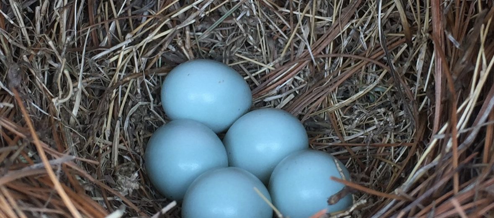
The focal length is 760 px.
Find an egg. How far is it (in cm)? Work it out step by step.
Position in the image: (205, 94)
Endpoints: (162, 87), (251, 101)
Size in the image = sqrt((251 - 162)**2 + (101 - 87)**2) = 90 px
Real size ~ 2.0 cm
Distance from the camera = focal length * real size / size in the image = 760 * 2.0 / 90 = 16.9 cm
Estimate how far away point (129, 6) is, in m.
0.175
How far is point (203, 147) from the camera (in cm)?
16.0
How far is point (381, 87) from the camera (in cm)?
17.4
